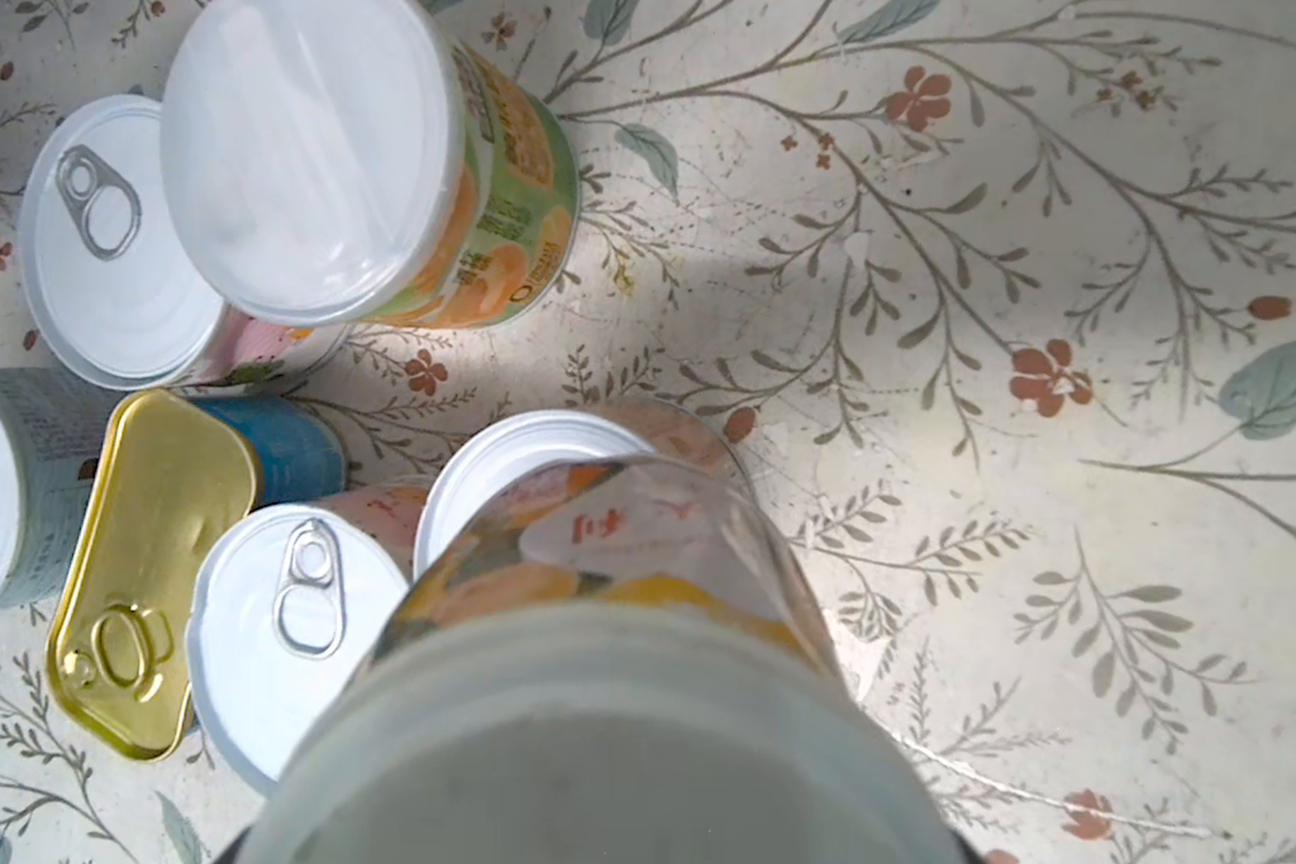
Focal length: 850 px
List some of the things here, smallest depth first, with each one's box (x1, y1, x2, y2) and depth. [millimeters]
pull-tab tin can: [186, 483, 428, 793]; 222 mm
pull-tab tin can: [16, 95, 346, 393]; 237 mm
gold rectangular tin: [47, 390, 261, 759]; 247 mm

